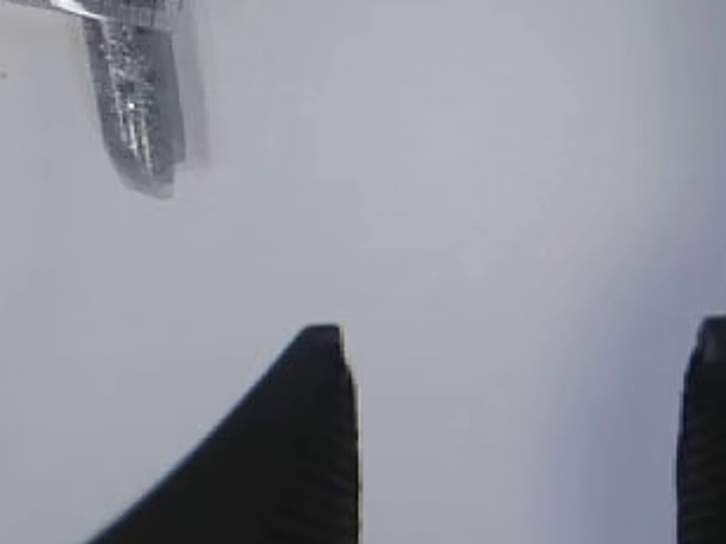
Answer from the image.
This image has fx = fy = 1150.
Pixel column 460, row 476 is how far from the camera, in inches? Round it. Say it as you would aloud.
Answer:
eleven inches
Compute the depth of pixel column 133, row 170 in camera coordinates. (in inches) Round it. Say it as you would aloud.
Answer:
ten inches
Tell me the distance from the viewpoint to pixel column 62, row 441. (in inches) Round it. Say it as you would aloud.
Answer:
twelve inches
